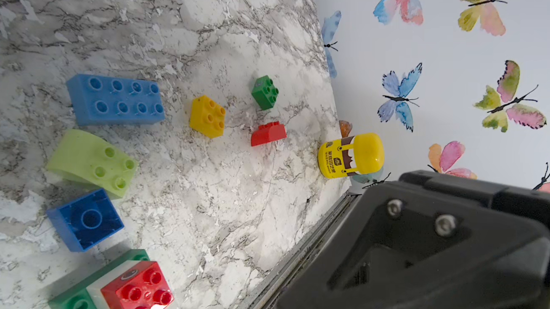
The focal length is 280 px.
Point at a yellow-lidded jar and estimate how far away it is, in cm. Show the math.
Location: (351, 156)
Endpoints: (318, 161), (383, 151)
Apparent size = √((383 - 318)² + (161 - 151)²) = 66 px
Actual size ≈ 12.7 cm
Distance from the camera = focal length × actual size / apparent size = 280 × 12.7 / 66 = 53.9 cm
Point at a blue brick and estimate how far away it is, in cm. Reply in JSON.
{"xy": [110, 101], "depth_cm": 22.4}
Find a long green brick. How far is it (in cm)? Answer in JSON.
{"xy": [71, 305], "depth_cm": 18.8}
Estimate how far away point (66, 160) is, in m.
0.20
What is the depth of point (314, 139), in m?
0.59
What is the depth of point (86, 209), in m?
0.20
